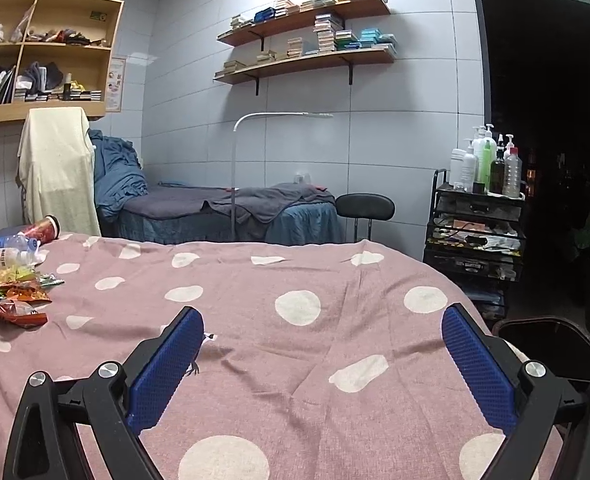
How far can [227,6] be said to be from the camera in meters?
1.861

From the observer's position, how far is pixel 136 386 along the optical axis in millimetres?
68

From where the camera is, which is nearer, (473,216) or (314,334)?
(314,334)

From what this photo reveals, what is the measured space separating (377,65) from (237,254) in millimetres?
1355

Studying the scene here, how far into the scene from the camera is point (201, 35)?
6.802ft

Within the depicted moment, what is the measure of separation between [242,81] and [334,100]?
774 millimetres

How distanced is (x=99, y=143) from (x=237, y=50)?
1.452m

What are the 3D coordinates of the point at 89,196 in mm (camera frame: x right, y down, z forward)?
(-1166, -221, 1375)

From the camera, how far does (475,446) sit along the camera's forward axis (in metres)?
0.152

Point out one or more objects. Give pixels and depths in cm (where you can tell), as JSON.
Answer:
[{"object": "clear plastic bottle", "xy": [14, 248]}, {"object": "bed", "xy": [273, 334], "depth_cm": 38.5}, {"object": "red paper cup", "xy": [42, 230]}]

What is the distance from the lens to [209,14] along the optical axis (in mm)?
1987

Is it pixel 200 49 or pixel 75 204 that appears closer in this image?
pixel 75 204

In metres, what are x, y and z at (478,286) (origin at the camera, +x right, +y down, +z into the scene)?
(0.654, 0.179, 0.922)

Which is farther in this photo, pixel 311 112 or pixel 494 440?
pixel 311 112

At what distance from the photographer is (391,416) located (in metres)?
0.196

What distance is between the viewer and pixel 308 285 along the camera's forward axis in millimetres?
489

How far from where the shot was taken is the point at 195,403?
23.0cm

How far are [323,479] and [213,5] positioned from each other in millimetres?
2918
